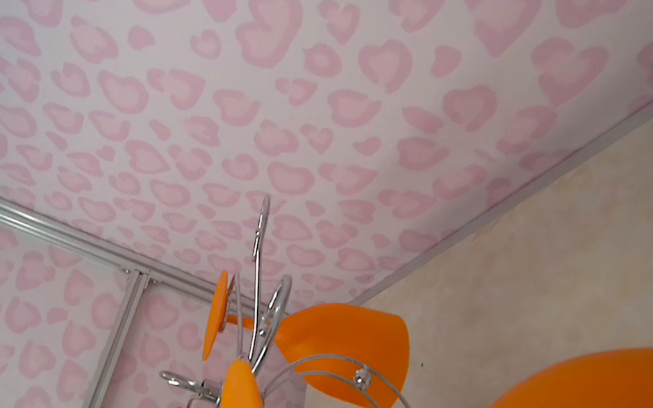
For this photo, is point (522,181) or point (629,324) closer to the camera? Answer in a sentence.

The closer one is point (629,324).

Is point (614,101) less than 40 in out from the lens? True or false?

true

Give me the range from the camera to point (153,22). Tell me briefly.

Roughly 21.2 in.

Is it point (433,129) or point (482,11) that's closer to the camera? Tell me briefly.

Should be point (482,11).

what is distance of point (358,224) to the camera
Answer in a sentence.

Point (358,224) sits about 30.2 in away.

